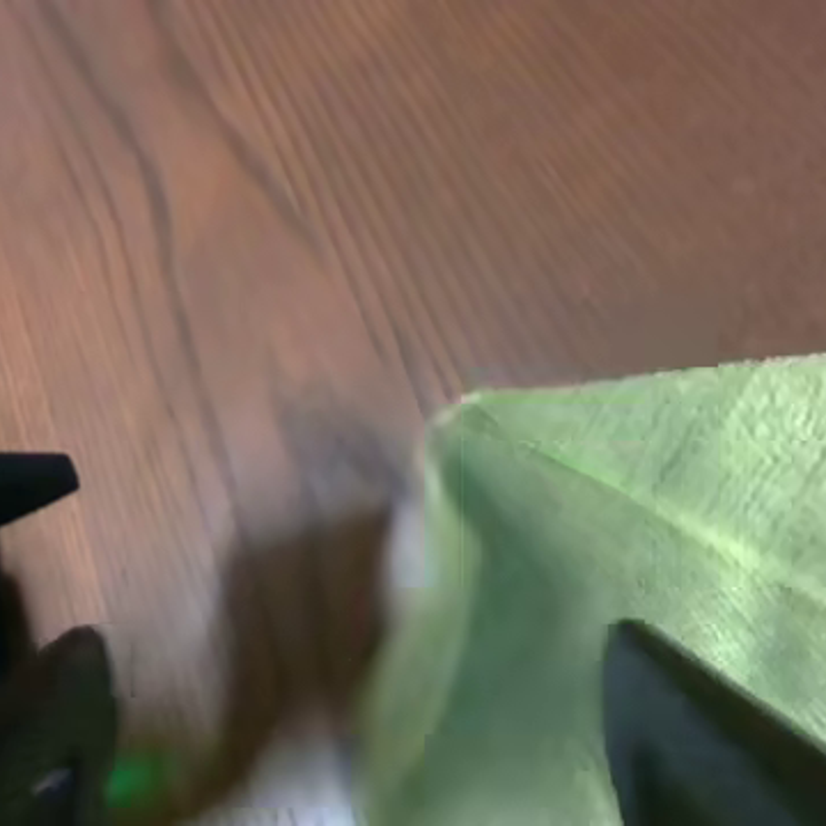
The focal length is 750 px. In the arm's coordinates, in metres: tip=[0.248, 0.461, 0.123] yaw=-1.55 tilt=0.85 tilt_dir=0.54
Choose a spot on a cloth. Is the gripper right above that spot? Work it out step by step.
Cloth: pixel (813, 508)
Where the gripper would land: (582, 653)
Gap right in the image: about 0.059 m
Gap up in the image: about 0.035 m
Image right, in the arm's axes = (cos(yaw), sin(yaw)) = (cos(-1.55), sin(-1.55)) = (0.021, -1.000)
Image up, in the arm's axes = (-sin(yaw), cos(yaw)) = (1.000, 0.021)
Move = gap right * image right + gap up * image up = 0.059 * (0.021, -1.000) + 0.035 * (1.000, 0.021) = (0.036, -0.058) m
Target = tip + move = (0.248, 0.461) + (0.036, -0.058) = (0.284, 0.403) m
Length of the move = sqrt(0.036^2 + (-0.058)^2) = 0.068 m
Lined up (within 0.02 m)? 0.068 >= 0.02, so no
